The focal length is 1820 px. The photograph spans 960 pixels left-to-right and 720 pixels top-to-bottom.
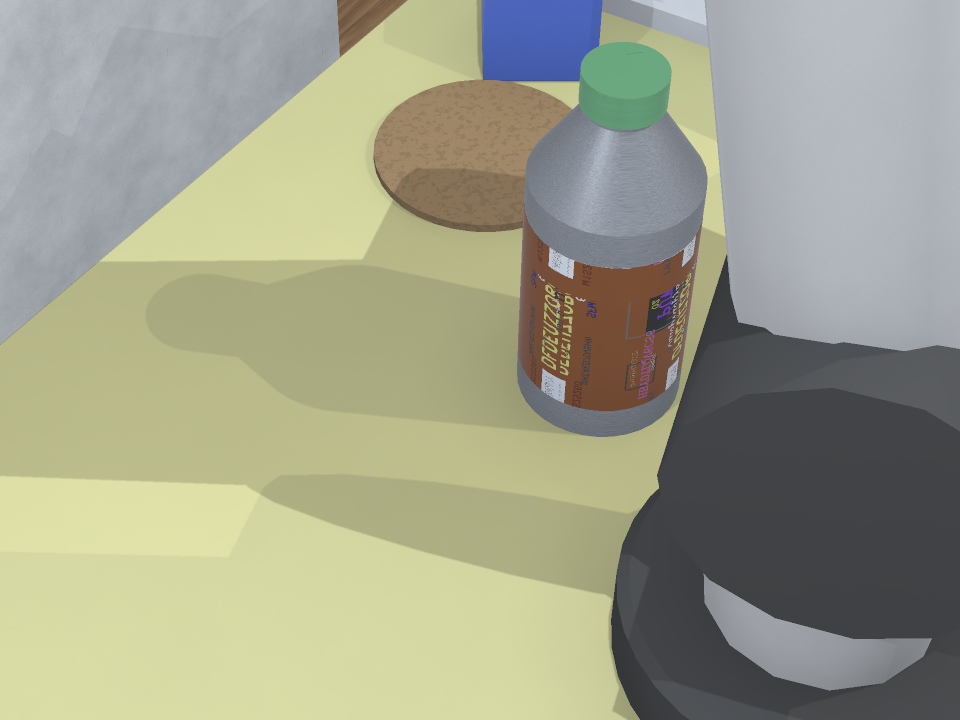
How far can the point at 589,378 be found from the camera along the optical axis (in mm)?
663

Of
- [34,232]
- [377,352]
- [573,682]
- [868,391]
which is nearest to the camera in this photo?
[868,391]

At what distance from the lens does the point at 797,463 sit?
475 mm

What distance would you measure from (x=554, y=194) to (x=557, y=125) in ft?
0.09

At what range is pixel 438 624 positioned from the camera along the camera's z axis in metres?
0.63

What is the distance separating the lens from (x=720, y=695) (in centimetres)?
57.0

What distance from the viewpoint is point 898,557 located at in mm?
490

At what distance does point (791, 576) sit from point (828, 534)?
0.076 ft

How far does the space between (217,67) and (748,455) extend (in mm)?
910

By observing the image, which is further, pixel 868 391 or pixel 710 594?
pixel 710 594

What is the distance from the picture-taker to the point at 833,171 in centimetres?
42.4

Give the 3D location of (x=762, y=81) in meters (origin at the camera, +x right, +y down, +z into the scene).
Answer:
(0.065, -0.064, 0.418)

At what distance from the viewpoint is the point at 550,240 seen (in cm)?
62.6

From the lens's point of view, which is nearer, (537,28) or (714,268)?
(714,268)

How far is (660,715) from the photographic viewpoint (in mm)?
583

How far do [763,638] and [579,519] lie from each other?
11.1 cm

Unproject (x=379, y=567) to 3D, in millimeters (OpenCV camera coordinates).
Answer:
(-36, 73, 644)
